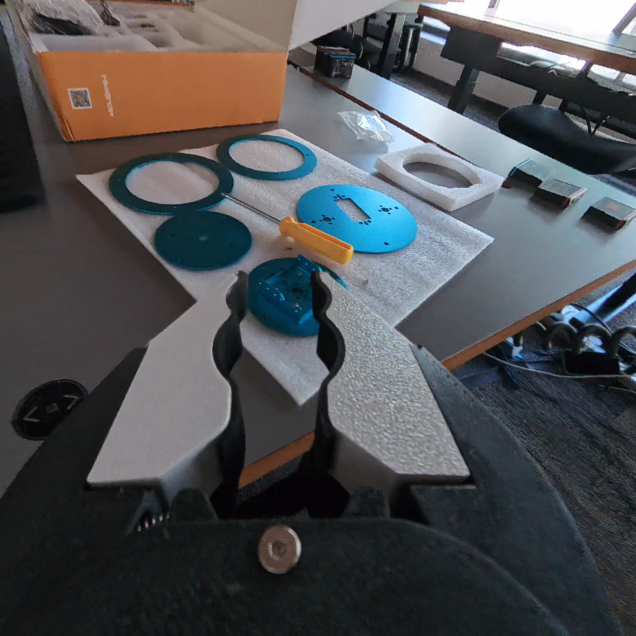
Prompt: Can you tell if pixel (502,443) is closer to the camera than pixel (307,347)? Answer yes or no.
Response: yes

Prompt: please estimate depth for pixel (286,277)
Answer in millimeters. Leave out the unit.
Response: 269

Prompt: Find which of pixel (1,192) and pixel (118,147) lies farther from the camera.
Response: pixel (118,147)

